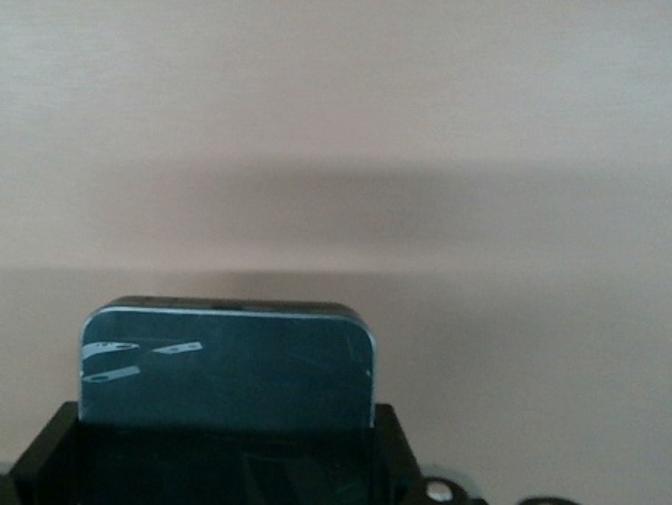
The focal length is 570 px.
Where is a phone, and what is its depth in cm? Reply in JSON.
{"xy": [228, 409], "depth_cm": 13.9}
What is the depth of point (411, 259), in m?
0.23
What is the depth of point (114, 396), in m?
0.14
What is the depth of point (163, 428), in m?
0.14
